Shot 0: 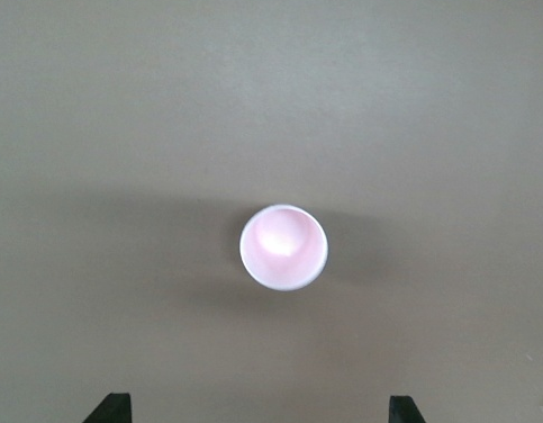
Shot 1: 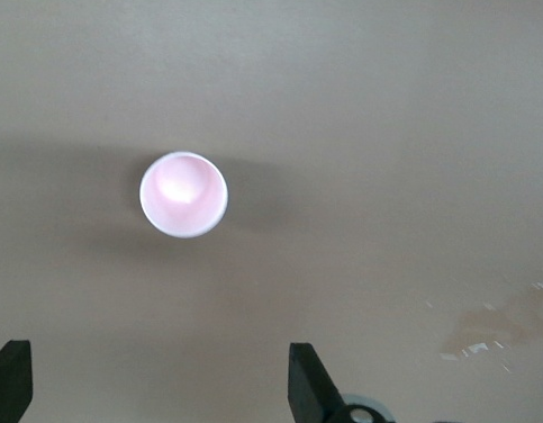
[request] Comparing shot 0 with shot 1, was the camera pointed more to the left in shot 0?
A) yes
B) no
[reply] A
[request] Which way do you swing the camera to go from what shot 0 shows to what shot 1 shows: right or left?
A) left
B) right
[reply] B
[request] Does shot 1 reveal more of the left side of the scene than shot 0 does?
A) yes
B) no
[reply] B
